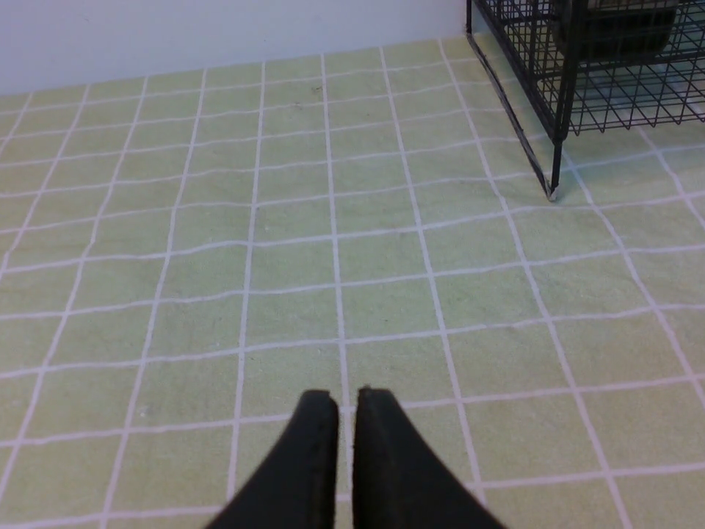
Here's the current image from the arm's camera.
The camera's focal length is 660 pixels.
[request] For pixel 516,225 and pixel 487,339, which is farther from the camera? Tell me briefly.
[reply] Pixel 516,225 is more distant.
[request] distance from camera to pixel 129,402? Tell me briefly.
[reply] About 0.288 metres.
[request] Give the depth of pixel 291,73 relative to the camera. Tell me briefly.
[reply] Pixel 291,73 sits about 0.523 metres away.
[request] In this picture, how far from the camera is pixel 511,428? Tell me briefly.
[reply] Looks like 0.271 metres.
[request] How far is pixel 487,339 from pixel 129,402? Tell me briefly.
[reply] Around 0.163 metres.
[request] is pixel 163,87 behind pixel 15,188 depth-wise
[reply] Yes.
[request] How far apart are pixel 163,87 and pixel 291,73 in real space, point to point? Tell me briefly.
[reply] 0.101 metres
